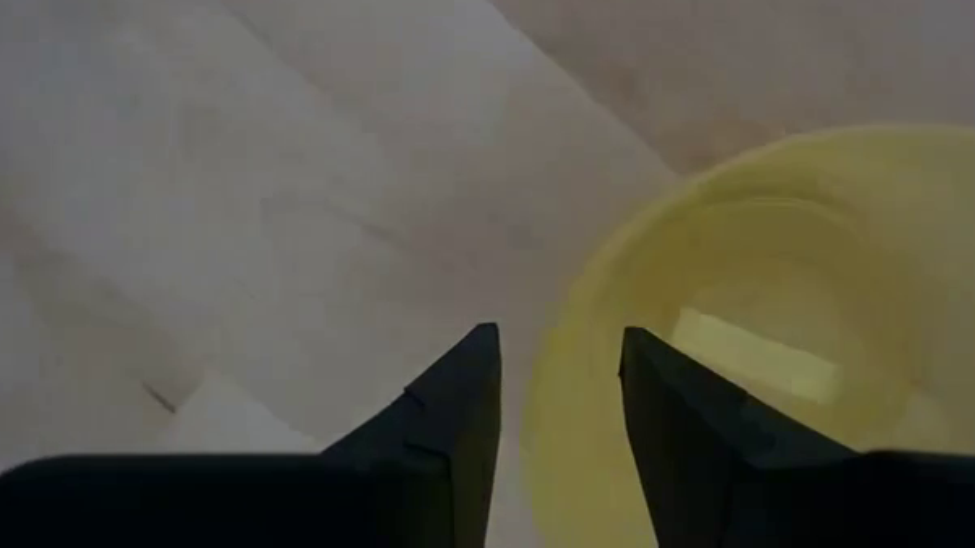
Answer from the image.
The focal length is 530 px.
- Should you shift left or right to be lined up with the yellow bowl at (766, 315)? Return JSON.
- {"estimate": "right"}
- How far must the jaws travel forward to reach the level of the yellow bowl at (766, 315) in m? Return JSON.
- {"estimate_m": 0.028}
